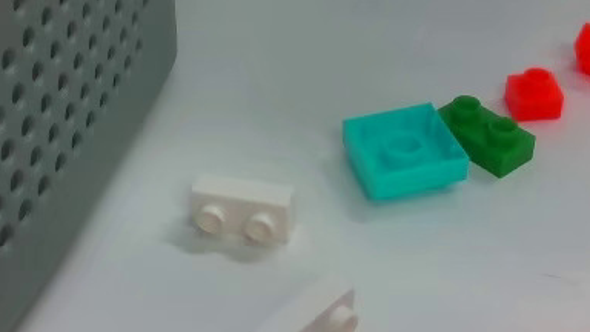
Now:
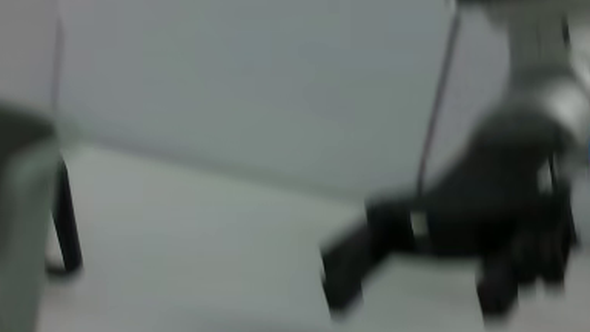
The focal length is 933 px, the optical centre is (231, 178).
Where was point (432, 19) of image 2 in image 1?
out of view
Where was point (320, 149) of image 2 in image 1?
out of view
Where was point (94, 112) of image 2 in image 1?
out of view
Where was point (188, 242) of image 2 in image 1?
out of view
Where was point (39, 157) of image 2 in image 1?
out of view
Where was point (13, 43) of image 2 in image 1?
out of view
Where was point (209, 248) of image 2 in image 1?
out of view
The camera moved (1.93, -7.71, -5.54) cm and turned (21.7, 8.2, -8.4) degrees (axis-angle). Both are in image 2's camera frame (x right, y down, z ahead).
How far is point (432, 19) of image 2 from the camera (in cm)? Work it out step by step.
Same point in image 1: out of view, so can't triangulate
Depth ≈ 83.7 cm
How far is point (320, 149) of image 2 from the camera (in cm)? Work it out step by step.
Same point in image 1: out of view, so can't triangulate
Depth ≈ 89.7 cm
